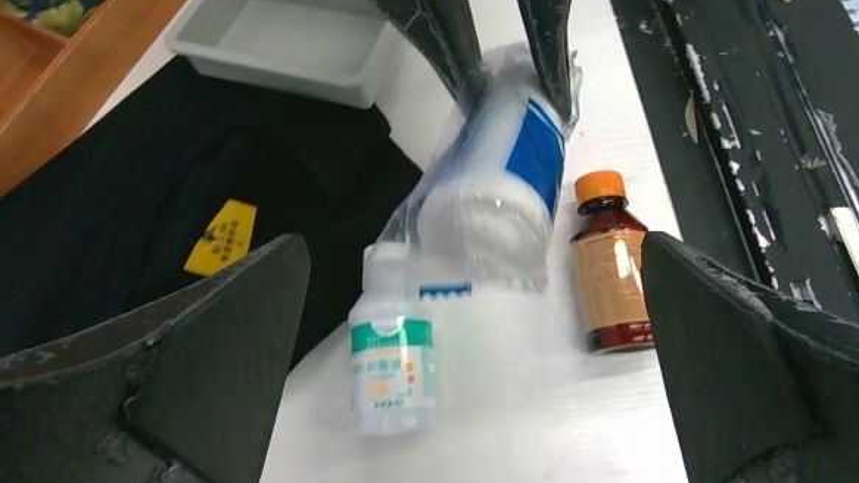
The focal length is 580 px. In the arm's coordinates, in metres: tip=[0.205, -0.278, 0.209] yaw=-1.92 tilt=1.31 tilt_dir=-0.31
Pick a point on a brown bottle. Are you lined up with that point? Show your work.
Brown bottle: pixel (607, 246)
Where the gripper would land if lowered straight down: (470, 245)
Error right in the image ≈ 0.048 m
Error up in the image ≈ 0.045 m
Image right, in the arm's axes = (cos(yaw), sin(yaw)) = (cos(-1.92), sin(-1.92)) = (-0.342, -0.940)
Image up, in the arm's axes = (-sin(yaw), cos(yaw)) = (0.940, -0.342)
Move = error right · image right + error up · image up = 0.048 · (-0.342, -0.940) + 0.045 · (0.940, -0.342) = (0.026, -0.061) m
Goal = tip + move = (0.205, -0.278) + (0.026, -0.061) = (0.231, -0.339) m
Length of the move = √(0.026² + (-0.061)²) = 0.066 m
Lined up (within 0.02 m)? 0.066 ≥ 0.02, so no
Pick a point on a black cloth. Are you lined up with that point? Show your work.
Black cloth: pixel (103, 227)
Where the gripper would land if lowered straight down: (470, 245)
Error right in the image ≈ -0.256 m
Error up in the image ≈ 0.073 m
Image right, in the arm's axes = (cos(yaw), sin(yaw)) = (cos(-1.92), sin(-1.92)) = (-0.342, -0.940)
Image up, in the arm's axes = (-sin(yaw), cos(yaw)) = (0.940, -0.342)
Move = error right · image right + error up · image up = -0.256 · (-0.342, -0.940) + 0.073 · (0.940, -0.342) = (0.156, 0.216) m
Goal = tip + move = (0.205, -0.278) + (0.156, 0.216) = (0.361, -0.062) m
Length of the move = √(0.156² + 0.216²) = 0.266 m
Lined up (within 0.02 m)? 0.266 ≥ 0.02, so no
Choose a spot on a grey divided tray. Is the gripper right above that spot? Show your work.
Grey divided tray: pixel (276, 21)
Where the gripper would land if lowered straight down: (470, 245)
Error right in the image ≈ -0.171 m
Error up in the image ≈ 0.231 m
Image right, in the arm's axes = (cos(yaw), sin(yaw)) = (cos(-1.92), sin(-1.92)) = (-0.342, -0.940)
Image up, in the arm's axes = (-sin(yaw), cos(yaw)) = (0.940, -0.342)
Move = error right · image right + error up · image up = -0.171 · (-0.342, -0.940) + 0.231 · (0.940, -0.342) = (0.276, 0.082) m
Goal = tip + move = (0.205, -0.278) + (0.276, 0.082) = (0.481, -0.196) m
Length of the move = √(0.276² + 0.082²) = 0.288 m
Lined up (within 0.02 m)? 0.288 ≥ 0.02, so no
